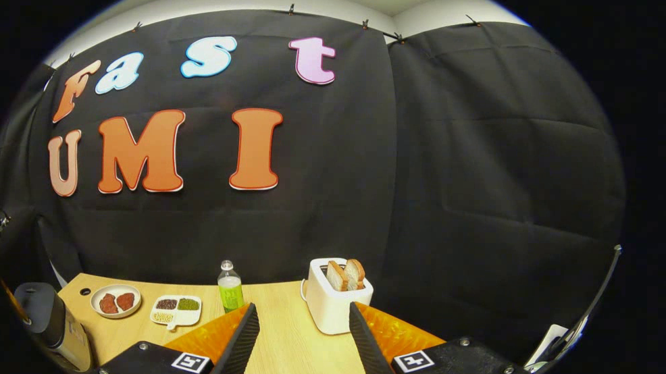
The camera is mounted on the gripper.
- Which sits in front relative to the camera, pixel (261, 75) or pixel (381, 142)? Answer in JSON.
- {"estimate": "pixel (261, 75)"}
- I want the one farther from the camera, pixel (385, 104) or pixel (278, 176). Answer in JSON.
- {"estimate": "pixel (385, 104)"}
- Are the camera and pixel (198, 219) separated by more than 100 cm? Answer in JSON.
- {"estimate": false}
